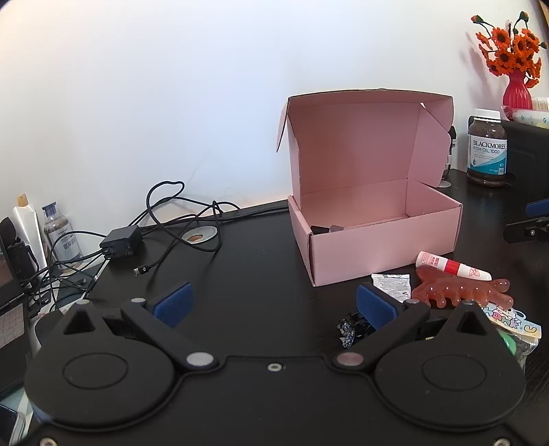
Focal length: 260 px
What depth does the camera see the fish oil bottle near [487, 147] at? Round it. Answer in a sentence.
From where the picture was taken, the fish oil bottle near [487, 147] is about 37 centimeters away.
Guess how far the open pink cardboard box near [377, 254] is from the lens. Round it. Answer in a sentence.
In camera coordinates, the open pink cardboard box near [377, 254] has a depth of 23 centimeters.
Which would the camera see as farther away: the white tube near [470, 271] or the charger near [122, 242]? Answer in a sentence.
Between the white tube near [470, 271] and the charger near [122, 242], the more distant from the lens is the charger.
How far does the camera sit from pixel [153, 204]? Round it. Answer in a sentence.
Pixel [153, 204] sits 46 centimeters from the camera.
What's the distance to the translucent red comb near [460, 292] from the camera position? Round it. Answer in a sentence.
From the look of it, the translucent red comb near [460, 292] is 17 centimeters from the camera.
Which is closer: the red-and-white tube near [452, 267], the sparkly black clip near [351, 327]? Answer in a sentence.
Between the red-and-white tube near [452, 267] and the sparkly black clip near [351, 327], the one closer to the camera is the sparkly black clip.
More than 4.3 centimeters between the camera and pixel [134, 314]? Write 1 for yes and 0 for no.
1
